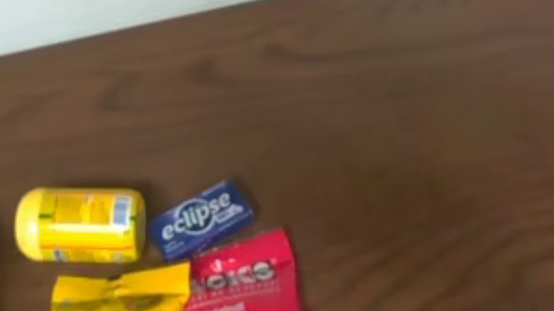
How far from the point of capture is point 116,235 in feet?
1.395

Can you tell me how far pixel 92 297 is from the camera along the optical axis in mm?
436

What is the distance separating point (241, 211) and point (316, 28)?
0.751ft

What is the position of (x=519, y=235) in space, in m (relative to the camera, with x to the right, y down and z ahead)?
(0.181, 0.061, 0.497)

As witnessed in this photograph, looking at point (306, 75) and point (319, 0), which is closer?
point (306, 75)

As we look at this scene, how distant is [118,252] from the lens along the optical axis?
431 millimetres

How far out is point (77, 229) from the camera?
16.69 inches

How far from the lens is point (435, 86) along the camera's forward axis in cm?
57.8

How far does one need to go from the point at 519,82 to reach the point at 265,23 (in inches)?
9.34

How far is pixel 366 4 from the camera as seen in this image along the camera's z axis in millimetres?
636

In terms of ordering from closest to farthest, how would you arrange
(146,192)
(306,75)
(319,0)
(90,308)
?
(90,308)
(146,192)
(306,75)
(319,0)

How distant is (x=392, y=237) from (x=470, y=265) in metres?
0.059

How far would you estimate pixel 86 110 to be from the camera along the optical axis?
548mm

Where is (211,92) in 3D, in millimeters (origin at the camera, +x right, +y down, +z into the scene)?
(-62, -59, 566)

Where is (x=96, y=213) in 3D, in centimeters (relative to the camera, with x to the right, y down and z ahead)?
(-13.2, 4.2, 42.8)

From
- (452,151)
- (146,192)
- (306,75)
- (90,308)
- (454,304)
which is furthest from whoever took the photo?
(306,75)

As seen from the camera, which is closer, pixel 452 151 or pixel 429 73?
pixel 452 151

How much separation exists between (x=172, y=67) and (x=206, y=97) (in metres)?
0.051

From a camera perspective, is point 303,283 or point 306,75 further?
point 306,75

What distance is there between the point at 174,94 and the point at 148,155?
71mm

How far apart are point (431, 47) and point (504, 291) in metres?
0.242

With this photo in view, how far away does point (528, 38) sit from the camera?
61.3 centimetres

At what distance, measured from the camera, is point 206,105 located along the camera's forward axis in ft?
1.828
